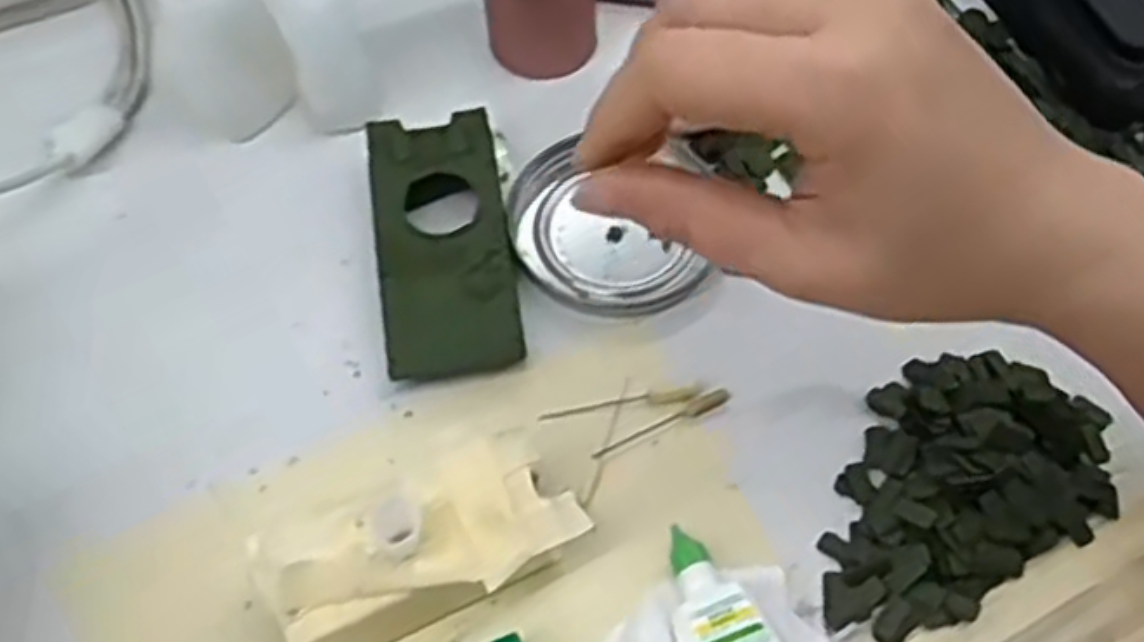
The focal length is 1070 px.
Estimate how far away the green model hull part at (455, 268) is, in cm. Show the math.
Endpoints: (431, 127), (459, 379)
True span: about 9.1 cm
Apparent span = sqrt((459 - 431)^2 + (379 - 127)^2) = 254 px
Distance = focal length * true span / apparent span = 1070 * 9.1 / 254 = 38.3 cm
